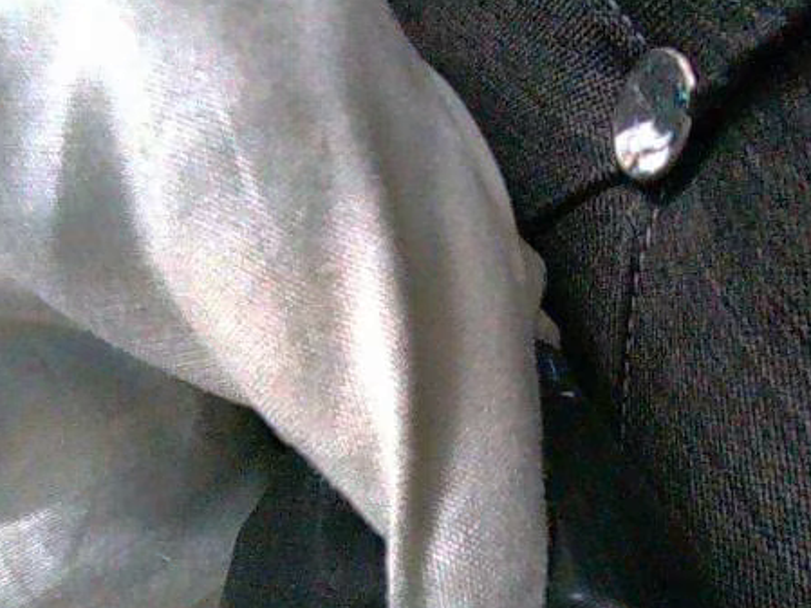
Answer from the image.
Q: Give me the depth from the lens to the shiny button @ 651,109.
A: The shiny button @ 651,109 sits about 75 mm away.
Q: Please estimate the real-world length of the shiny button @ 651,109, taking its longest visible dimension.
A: Approximately 14 mm.
